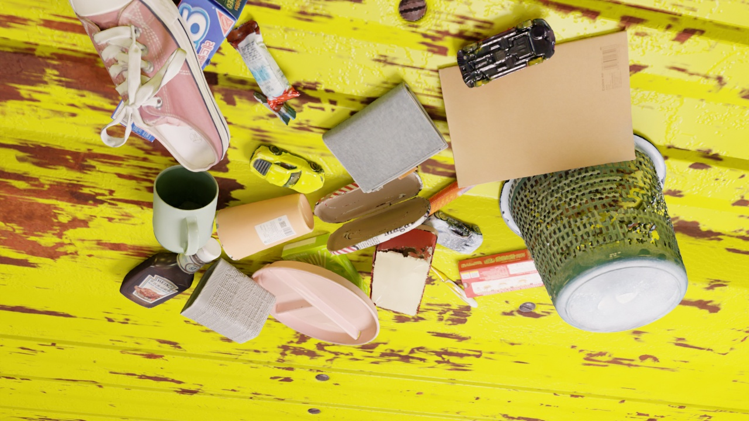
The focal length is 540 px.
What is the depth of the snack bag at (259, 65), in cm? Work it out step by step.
Edges: (239, 26), (284, 102)
True span ≈ 10.1 cm
Span in the image = √((284 − 239)² + (102 − 26)²) = 88 px
Depth = focal length × true span / span in the image = 540 × 10.1 / 88 = 62.0 cm
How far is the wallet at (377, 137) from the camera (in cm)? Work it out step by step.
Edges: (343, 167), (427, 113)
True span ≈ 12.7 cm
Span in the image = √((427 − 343)² + (167 − 113)²) = 100 px
Depth = focal length × true span / span in the image = 540 × 12.7 / 100 = 68.6 cm
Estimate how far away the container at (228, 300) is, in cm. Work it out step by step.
Edges: (198, 283), (264, 324)
True span ≈ 12.5 cm
Span in the image = √((264 − 198)² + (324 − 283)²) = 78 px
Depth = focal length × true span / span in the image = 540 × 12.5 / 78 = 86.5 cm
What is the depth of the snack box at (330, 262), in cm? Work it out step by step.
Edges: (281, 253), (367, 287)
True span ≈ 15.3 cm
Span in the image = √((367 − 281)² + (287 − 253)²) = 92 px
Depth = focal length × true span / span in the image = 540 × 15.3 / 92 = 89.8 cm
